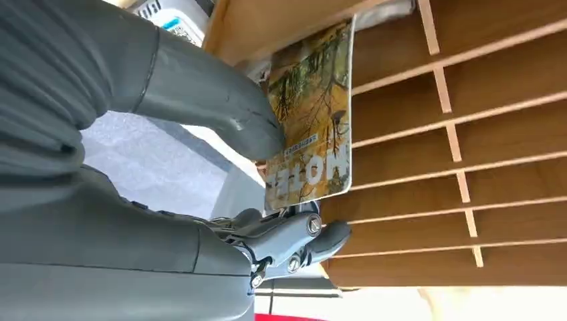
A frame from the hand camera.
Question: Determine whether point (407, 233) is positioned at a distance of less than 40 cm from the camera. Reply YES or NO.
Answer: YES

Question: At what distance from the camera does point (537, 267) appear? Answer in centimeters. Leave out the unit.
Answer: 17.6

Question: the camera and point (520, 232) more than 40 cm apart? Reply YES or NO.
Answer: NO

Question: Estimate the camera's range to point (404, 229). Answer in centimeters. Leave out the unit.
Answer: 19.9

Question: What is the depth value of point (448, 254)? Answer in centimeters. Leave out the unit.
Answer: 20.4

